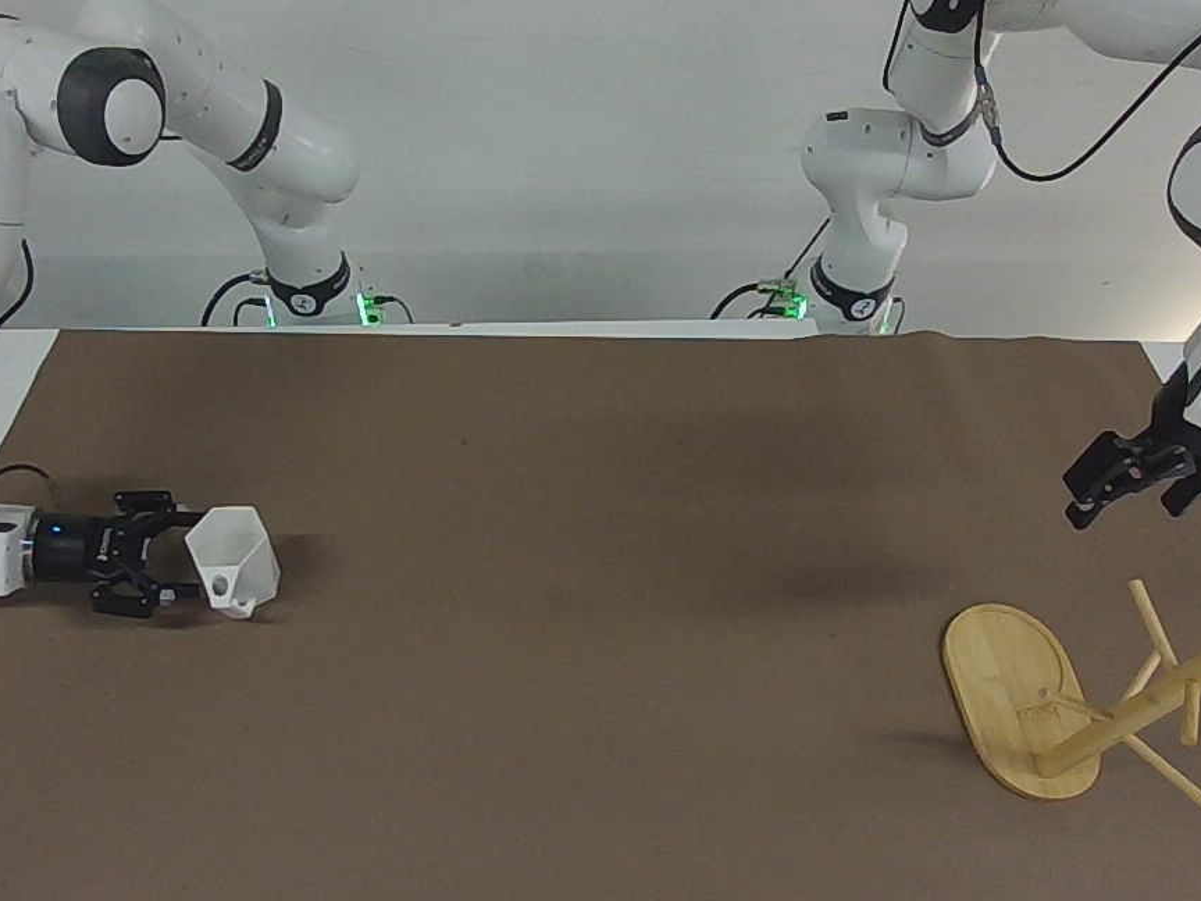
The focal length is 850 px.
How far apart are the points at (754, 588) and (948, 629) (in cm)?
21.9
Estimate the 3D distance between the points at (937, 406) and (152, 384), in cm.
107.7
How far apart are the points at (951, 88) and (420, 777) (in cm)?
97.0
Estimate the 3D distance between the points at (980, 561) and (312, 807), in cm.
80.5
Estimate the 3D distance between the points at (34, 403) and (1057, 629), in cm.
131.8
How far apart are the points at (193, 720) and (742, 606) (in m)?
0.612
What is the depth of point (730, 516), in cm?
106.8
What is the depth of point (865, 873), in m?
0.821
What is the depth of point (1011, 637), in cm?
95.9
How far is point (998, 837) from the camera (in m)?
0.842
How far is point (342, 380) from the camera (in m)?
1.188
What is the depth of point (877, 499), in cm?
107.5
